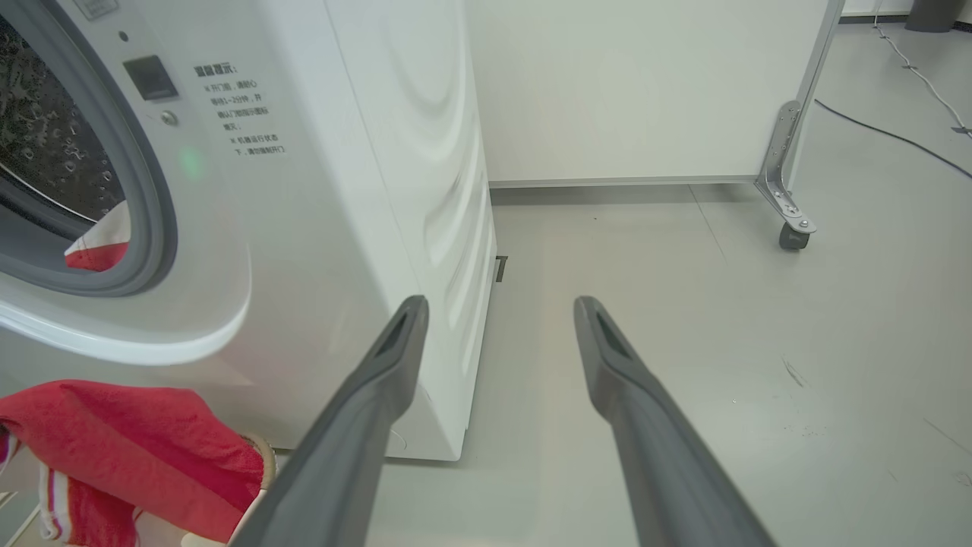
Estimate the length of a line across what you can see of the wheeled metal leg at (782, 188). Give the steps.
Actual size ≈ 25.3 cm
Edges: (775, 123), (790, 249)
Size in pixels = √((790 - 775)² + (249 - 123)²) = 127 px
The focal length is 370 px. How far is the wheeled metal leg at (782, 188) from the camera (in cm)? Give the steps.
Distance = focal length × actual size / size in pixels = 370 × 25.3 / 127 = 73.7 cm
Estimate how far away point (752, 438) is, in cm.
47.8
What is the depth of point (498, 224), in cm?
91.7
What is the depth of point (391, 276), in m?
0.282
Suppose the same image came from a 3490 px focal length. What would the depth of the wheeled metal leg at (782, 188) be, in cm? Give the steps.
Distance = focal length × actual size / size in pixels = 3490 × 25.3 / 127 = 695.3 cm
